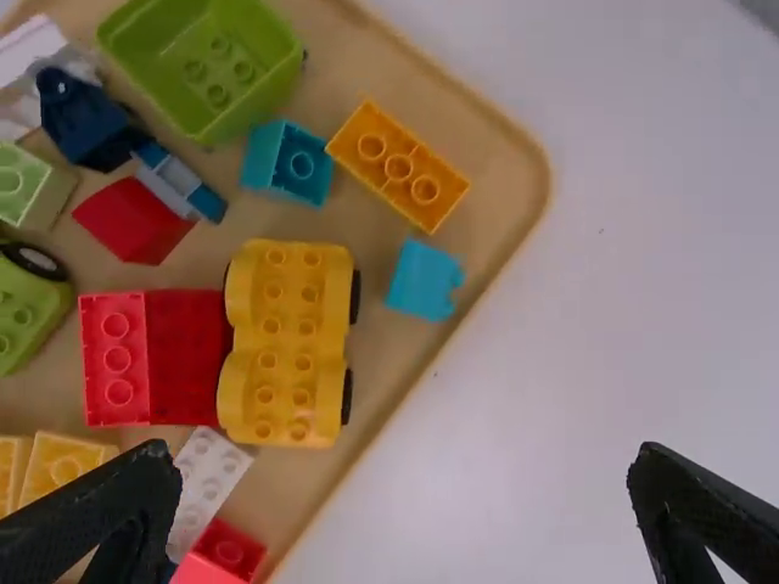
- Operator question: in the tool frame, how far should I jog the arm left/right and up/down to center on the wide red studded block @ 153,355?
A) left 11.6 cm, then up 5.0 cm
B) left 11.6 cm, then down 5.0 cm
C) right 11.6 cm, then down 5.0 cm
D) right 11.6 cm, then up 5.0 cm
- B
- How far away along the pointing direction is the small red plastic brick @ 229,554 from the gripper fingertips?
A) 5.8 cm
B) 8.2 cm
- B
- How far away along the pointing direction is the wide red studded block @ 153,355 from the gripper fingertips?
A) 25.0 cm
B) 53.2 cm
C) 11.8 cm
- C
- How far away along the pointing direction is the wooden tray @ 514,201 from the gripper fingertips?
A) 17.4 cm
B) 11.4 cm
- A
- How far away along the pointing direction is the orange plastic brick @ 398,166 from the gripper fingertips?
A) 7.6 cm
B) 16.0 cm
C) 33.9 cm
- B
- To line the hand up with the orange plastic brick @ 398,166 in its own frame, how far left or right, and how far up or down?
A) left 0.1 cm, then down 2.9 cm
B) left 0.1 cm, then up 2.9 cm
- B
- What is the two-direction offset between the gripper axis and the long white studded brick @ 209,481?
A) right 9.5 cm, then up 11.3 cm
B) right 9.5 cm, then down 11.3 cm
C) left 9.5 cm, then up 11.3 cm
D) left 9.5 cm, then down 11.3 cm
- D
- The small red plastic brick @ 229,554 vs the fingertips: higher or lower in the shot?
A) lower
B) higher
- A
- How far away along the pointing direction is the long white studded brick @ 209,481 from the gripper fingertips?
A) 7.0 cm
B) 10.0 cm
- B
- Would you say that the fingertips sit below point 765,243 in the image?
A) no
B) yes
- B
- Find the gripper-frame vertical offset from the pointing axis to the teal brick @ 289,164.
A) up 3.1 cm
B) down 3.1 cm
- A
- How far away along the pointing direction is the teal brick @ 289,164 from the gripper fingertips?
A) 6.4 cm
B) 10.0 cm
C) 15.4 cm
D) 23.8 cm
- C
